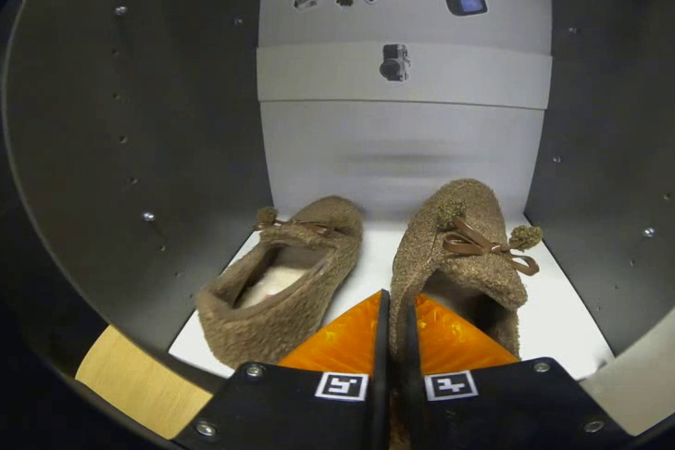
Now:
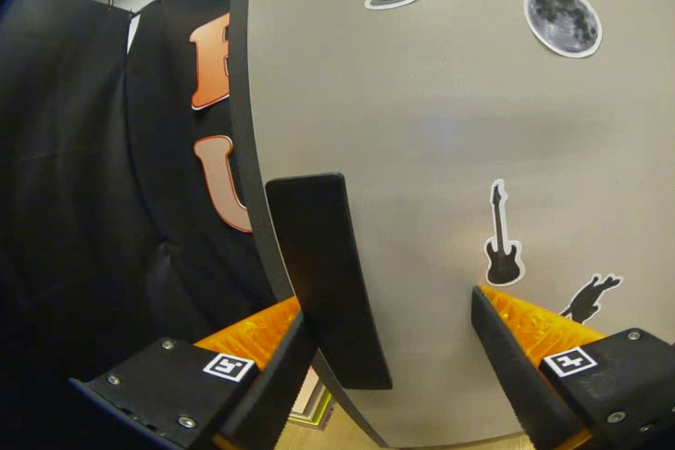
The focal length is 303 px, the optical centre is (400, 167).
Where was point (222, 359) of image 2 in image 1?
on the gripper
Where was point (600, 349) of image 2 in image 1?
on the gripper
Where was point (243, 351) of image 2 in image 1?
on the gripper
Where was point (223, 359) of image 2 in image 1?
on the gripper
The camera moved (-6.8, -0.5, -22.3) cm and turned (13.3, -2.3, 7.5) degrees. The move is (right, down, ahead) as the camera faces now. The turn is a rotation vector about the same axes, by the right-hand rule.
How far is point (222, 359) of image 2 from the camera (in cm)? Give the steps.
Match in image 1: it moves with the camera, so can't triangulate
Depth ≈ 6.5 cm
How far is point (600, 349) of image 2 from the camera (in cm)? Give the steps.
Match in image 1: it moves with the camera, so can't triangulate
Depth ≈ 6.3 cm
